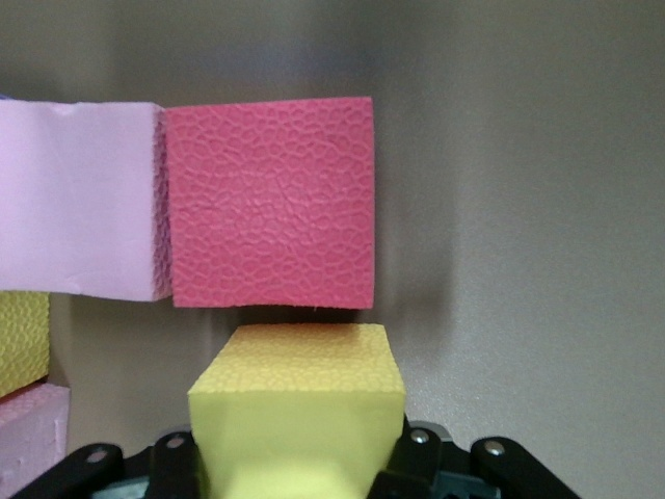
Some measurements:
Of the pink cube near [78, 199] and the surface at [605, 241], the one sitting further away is the surface at [605, 241].
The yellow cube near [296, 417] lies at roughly 10.5 centimeters from the camera.
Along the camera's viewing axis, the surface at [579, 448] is 16.9 centimeters out.
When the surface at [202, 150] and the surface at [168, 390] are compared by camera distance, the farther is the surface at [168, 390].
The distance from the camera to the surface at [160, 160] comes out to 12.4 centimeters.
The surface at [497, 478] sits 9.7 centimeters from the camera.
